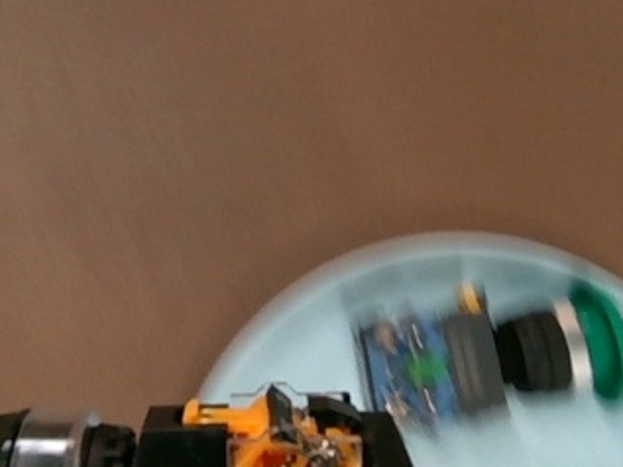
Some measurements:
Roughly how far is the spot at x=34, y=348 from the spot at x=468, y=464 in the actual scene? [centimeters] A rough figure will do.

Close to 15 cm.

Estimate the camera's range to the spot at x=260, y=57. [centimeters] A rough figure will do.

Its depth is about 27 cm.

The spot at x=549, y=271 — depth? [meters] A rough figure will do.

Maybe 0.25 m.

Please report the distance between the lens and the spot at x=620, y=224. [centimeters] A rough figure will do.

Close to 27 cm.

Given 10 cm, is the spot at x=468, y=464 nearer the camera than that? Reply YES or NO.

NO

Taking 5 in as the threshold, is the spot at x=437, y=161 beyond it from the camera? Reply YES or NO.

YES

